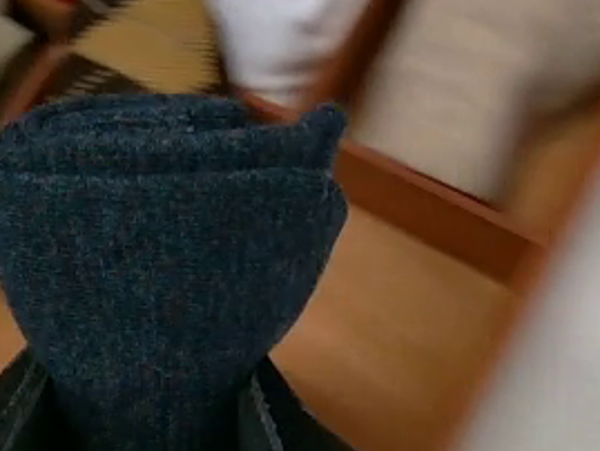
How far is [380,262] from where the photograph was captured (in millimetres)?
308

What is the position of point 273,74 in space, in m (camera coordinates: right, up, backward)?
(-0.009, 0.050, -0.291)

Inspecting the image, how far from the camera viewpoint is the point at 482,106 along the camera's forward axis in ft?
0.900

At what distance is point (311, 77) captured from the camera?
294 millimetres

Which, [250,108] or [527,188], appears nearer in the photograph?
[250,108]

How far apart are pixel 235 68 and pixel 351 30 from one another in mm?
40

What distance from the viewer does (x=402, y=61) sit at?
28.4 cm

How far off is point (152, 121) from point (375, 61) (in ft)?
0.647

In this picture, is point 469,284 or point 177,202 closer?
point 177,202

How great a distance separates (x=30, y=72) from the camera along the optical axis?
0.312 m

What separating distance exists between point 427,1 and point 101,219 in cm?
20.1

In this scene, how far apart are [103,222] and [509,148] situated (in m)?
0.199

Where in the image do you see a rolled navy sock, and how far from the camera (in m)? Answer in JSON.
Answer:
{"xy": [155, 224], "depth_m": 0.107}

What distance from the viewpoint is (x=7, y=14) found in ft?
1.009

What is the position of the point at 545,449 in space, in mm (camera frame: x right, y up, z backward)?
(78, -72, -290)

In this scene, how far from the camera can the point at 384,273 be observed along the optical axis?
0.307 metres

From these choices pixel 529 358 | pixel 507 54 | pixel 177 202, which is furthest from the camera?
pixel 529 358

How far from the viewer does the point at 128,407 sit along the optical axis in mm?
108
